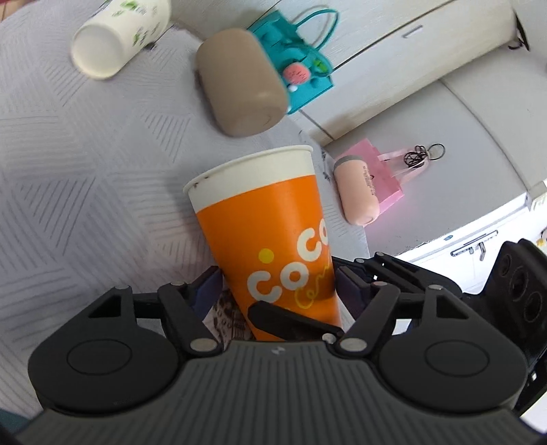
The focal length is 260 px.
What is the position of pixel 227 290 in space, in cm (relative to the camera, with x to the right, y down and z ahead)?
(-3.4, 5.5, 17.0)

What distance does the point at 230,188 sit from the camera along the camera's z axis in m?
0.125

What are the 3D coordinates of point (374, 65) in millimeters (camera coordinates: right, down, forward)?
(390, -581, 845)

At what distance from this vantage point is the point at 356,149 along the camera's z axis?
99.6 centimetres

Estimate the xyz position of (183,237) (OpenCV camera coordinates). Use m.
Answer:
(-0.062, 0.017, 0.162)

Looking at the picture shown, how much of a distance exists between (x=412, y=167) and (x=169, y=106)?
2.957 ft

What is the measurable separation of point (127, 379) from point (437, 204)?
951 millimetres

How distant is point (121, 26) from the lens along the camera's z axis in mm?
115

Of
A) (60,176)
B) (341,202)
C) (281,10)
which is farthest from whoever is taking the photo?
(281,10)

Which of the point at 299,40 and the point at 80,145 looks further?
the point at 299,40

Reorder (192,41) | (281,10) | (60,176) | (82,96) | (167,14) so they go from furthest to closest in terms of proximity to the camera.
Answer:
(281,10), (192,41), (167,14), (82,96), (60,176)

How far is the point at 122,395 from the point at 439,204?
0.953m

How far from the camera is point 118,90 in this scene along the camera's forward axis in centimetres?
15.7

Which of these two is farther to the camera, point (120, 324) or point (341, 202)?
point (341, 202)

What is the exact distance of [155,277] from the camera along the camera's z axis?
0.437 ft

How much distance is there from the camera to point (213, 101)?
0.222 m

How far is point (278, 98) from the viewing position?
0.720ft

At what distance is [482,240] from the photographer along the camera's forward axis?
735 mm

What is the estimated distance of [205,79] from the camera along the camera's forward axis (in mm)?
225

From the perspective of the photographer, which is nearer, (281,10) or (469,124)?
(281,10)

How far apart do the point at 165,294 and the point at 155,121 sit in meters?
0.149

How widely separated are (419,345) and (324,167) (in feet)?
1.298

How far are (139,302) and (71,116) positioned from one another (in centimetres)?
13.3
